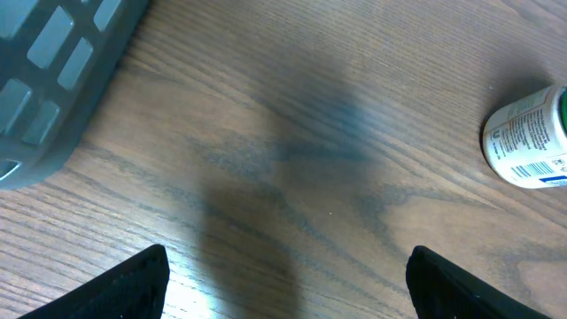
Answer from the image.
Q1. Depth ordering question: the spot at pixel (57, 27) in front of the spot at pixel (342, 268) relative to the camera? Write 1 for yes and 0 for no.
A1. 1

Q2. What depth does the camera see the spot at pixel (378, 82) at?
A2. approximately 8.7 in

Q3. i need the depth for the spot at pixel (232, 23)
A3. approximately 8.3 in

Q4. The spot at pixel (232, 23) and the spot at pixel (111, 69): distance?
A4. approximately 3.5 in

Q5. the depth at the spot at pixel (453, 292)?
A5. approximately 2.8 in

